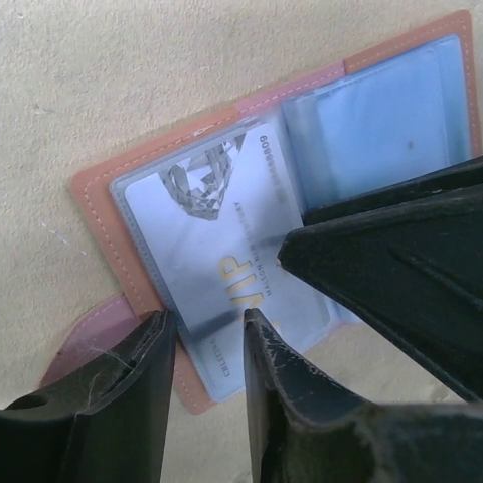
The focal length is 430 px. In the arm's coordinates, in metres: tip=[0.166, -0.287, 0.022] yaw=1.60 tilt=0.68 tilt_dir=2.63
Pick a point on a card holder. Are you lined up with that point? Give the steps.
Card holder: at (338, 81)
Spot straight below the gripper: (202, 312)
Offset right in the image ≈ 0.051 m
Offset up in the image ≈ 0.080 m
Image right, in the arm's axes = (cos(yaw), sin(yaw)) = (cos(1.60), sin(1.60)) = (-0.029, 1.000)
Image up, in the arm's axes = (-sin(yaw), cos(yaw)) = (-1.000, -0.029)
Move = offset right * image right + offset up * image up = 0.051 * (-0.029, 1.000) + 0.080 * (-1.000, -0.029) = (-0.081, 0.049) m
New position = tip + move = (0.166, -0.287) + (-0.081, 0.049) = (0.085, -0.238) m
Length of the move = sqrt((-0.081)^2 + 0.049^2) = 0.095 m
Lined up (within 0.02 m)? 0.095 >= 0.02, so no
